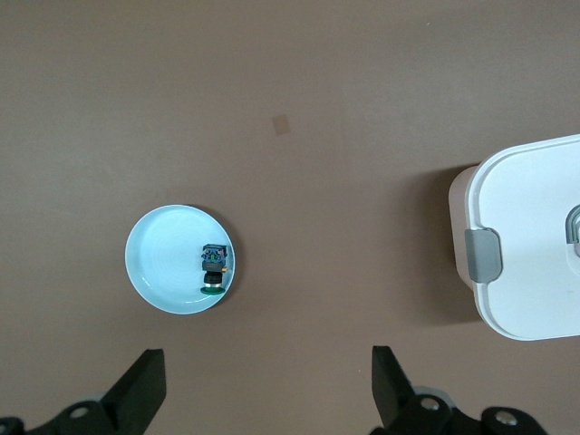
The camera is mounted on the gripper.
which one is more distant the point at 150,47 or the point at 410,410
Use a full sentence.
Answer: Given the point at 150,47 and the point at 410,410, the farther one from the lens is the point at 150,47.
Find the real distance, not the image one, between the point at 410,410 and the point at 150,47. Use a full sentence.
Answer: A string stretched from the point at 410,410 to the point at 150,47 would measure 24.2 in.
the point at 548,311 further from lens than the point at 340,91
Answer: No
Could you work out the distance between the point at 548,311 and the point at 167,265? Use a full sentence.
Answer: The Euclidean distance from the point at 548,311 to the point at 167,265 measures 21.6 in.
I want to know how far the point at 167,265 is from the camera. Use a full sentence.
Answer: In this image, the depth of the point at 167,265 is roughly 23.4 in.
